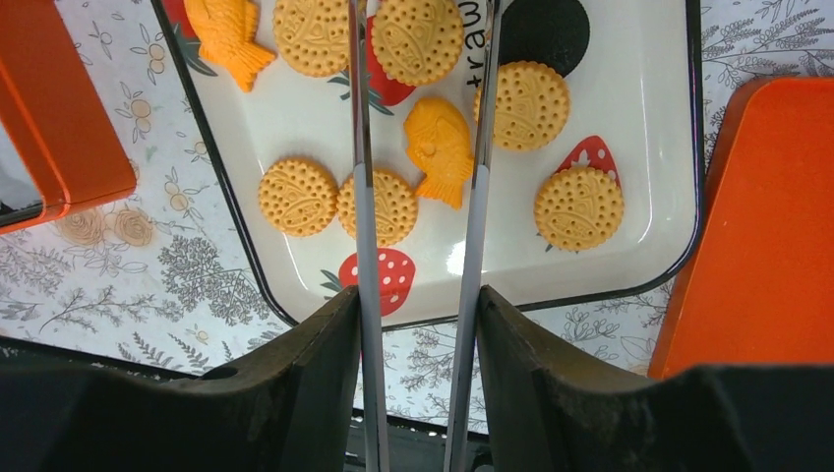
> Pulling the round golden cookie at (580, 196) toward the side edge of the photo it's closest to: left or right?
right
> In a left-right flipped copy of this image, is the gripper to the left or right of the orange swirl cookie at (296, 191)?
left
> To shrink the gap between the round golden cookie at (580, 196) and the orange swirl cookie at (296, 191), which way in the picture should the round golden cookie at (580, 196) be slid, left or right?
left
